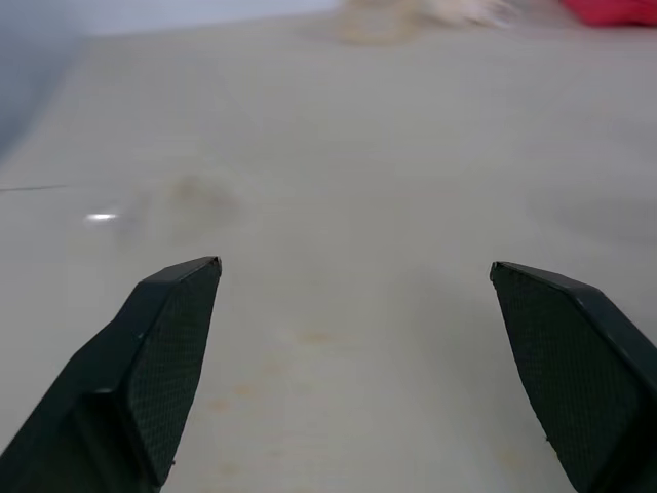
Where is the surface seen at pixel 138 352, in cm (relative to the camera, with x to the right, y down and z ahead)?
(-2.8, 1.6, 6.0)

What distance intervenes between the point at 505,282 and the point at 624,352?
38 millimetres

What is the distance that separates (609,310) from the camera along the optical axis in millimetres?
68

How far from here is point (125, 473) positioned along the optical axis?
62 millimetres

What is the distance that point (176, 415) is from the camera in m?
0.072

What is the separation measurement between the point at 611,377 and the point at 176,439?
73 millimetres

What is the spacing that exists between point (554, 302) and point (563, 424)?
0.86 inches

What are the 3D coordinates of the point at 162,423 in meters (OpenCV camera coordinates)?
(-0.027, 0.029, 0.067)

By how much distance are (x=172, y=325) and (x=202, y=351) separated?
1.9 centimetres

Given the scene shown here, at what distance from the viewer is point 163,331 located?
6.7 cm

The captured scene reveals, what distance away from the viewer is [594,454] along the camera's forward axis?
0.211ft

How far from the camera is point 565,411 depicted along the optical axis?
2.81 inches

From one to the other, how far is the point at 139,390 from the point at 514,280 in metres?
0.079

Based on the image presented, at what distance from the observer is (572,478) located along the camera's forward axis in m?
0.069

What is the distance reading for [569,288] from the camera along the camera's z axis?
0.074 metres

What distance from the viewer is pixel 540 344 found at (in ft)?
0.263

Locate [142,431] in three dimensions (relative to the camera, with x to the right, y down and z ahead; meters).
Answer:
(-0.028, 0.028, 0.061)
